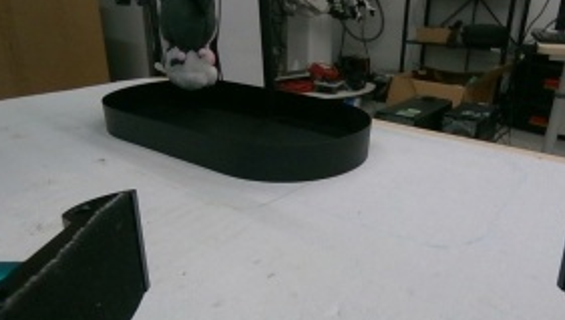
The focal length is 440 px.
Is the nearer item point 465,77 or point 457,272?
point 457,272

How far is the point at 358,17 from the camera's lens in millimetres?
2877

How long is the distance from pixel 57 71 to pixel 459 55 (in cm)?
240.3

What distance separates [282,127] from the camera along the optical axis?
459 millimetres

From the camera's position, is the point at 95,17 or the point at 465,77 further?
the point at 465,77

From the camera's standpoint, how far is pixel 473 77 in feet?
8.43

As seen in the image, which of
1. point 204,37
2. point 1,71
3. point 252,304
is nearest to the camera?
point 252,304

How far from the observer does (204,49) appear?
1.623ft

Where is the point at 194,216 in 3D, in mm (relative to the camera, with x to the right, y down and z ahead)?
(-56, 36, 282)

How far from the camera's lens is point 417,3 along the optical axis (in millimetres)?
3203

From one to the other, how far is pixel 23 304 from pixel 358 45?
3670mm

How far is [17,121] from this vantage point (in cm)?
49.3

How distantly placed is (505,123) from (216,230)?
9.002 feet

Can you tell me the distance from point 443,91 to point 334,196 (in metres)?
2.25

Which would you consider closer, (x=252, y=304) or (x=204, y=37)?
(x=252, y=304)

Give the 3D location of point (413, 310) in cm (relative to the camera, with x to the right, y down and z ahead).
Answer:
(6.0, 6.9, 19.3)

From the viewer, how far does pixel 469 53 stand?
113.29 inches

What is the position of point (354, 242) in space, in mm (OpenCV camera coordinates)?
(42, 48, 249)

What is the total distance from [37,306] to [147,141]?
1.160 ft

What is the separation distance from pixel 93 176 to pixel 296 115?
21.5cm

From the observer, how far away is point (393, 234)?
25.6cm

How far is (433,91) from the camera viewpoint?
2.41 m

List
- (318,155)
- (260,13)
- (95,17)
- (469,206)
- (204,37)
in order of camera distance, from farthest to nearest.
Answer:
(95,17) > (204,37) > (260,13) > (318,155) > (469,206)
